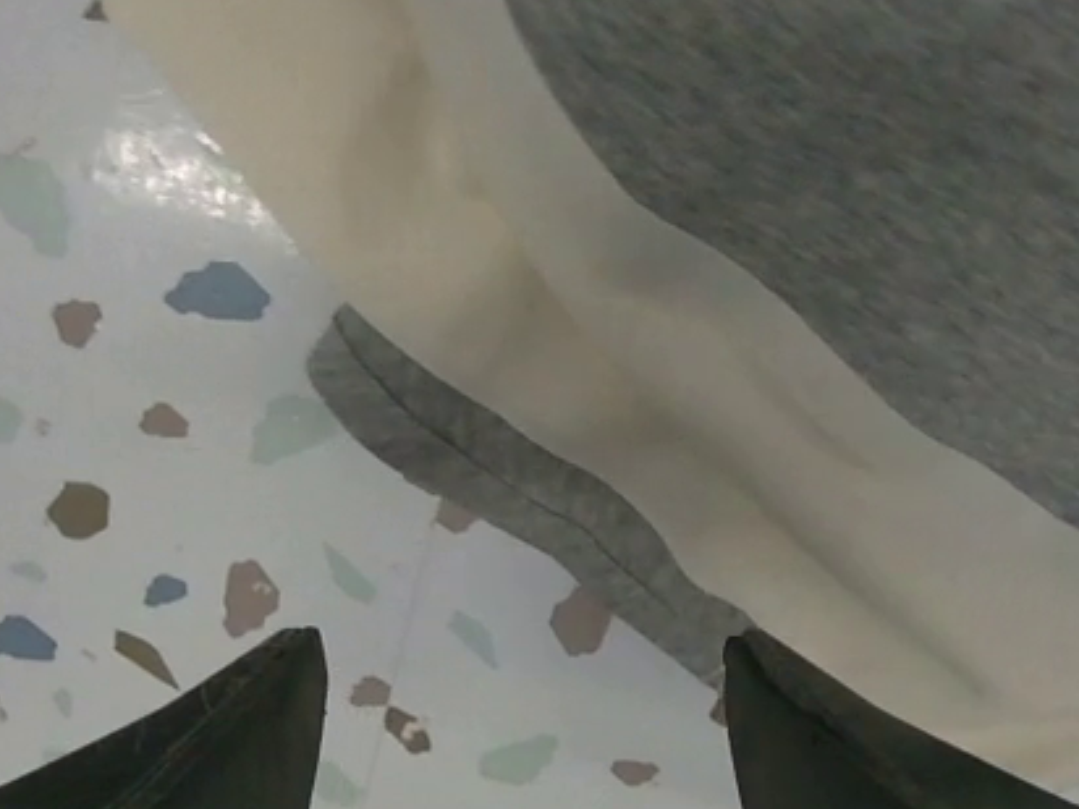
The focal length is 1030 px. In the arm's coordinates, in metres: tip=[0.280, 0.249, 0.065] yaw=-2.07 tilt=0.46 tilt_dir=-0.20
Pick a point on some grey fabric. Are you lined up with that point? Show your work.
Grey fabric: at (912, 98)
Where the gripper would land: (560, 506)
Gap right in the image: about 0.043 m
Gap up in the image: about 0.075 m
Image right, in the arm's axes = (cos(yaw), sin(yaw)) = (cos(-2.07), sin(-2.07)) = (-0.479, -0.878)
Image up, in the arm's axes = (-sin(yaw), cos(yaw)) = (0.878, -0.479)
Move = gap right * image right + gap up * image up = 0.043 * (-0.479, -0.878) + 0.075 * (0.878, -0.479) = (0.045, -0.074) m
New position = tip + move = (0.280, 0.249) + (0.045, -0.074) = (0.325, 0.175) m
Distance to move = sqrt(0.045^2 + (-0.074)^2) = 0.087 m
Lined up (within 0.02 m)? 0.087 >= 0.02, so no
